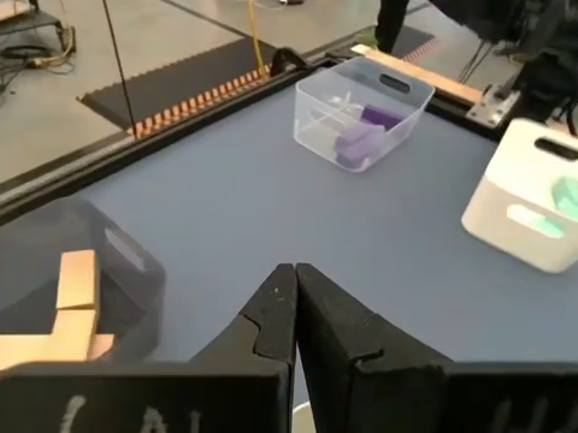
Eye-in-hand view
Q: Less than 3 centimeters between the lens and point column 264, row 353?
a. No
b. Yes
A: a
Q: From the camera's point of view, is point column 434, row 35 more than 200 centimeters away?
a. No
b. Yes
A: b
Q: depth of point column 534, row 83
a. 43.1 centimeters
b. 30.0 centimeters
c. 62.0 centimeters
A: c
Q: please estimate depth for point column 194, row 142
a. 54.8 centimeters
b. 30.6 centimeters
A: a
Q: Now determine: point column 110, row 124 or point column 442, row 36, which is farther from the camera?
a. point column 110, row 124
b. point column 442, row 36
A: b
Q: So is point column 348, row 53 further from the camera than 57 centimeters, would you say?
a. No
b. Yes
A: b
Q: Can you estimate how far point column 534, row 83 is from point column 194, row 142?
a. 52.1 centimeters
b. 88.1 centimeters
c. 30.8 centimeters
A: a
